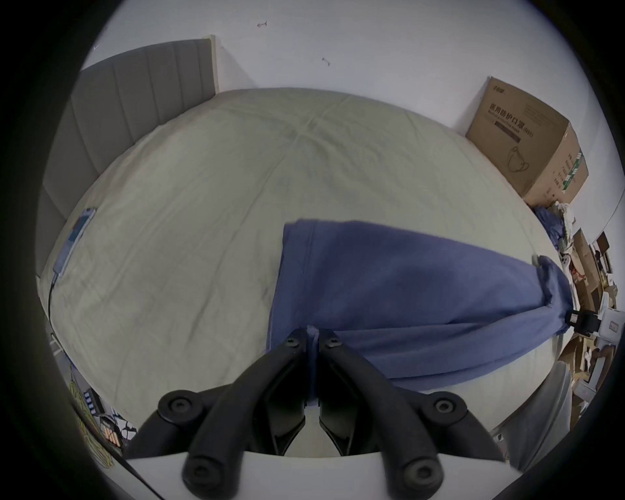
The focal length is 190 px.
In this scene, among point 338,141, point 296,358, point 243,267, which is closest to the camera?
point 296,358

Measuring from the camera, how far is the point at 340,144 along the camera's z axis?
30.0cm

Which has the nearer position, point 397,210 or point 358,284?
point 358,284

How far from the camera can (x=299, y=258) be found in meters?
0.144

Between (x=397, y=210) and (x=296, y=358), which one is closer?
(x=296, y=358)

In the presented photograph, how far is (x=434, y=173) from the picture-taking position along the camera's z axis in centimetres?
29.7

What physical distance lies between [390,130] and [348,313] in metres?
0.495

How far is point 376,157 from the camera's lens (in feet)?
0.950

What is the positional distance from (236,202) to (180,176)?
0.134 meters

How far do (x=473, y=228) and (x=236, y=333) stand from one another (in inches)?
13.51

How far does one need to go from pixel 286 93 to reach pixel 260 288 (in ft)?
2.683

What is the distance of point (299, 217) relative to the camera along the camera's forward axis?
0.189 m

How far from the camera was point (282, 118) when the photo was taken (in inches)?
14.32

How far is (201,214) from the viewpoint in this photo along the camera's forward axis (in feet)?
0.592

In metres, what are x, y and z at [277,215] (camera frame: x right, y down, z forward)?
(-0.037, -0.036, 0.187)

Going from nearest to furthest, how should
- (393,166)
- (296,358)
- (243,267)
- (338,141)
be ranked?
(296,358) < (243,267) < (393,166) < (338,141)

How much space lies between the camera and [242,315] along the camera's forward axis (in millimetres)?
128

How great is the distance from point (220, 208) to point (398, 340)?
21.8 centimetres

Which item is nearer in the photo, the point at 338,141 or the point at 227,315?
the point at 227,315

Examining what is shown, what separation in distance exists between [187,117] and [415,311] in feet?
2.504

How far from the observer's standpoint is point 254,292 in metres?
0.140

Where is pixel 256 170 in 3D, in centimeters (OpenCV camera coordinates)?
(-7.9, -11.1, 23.2)

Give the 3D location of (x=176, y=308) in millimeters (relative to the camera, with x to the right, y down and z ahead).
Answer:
(-114, 48, 122)
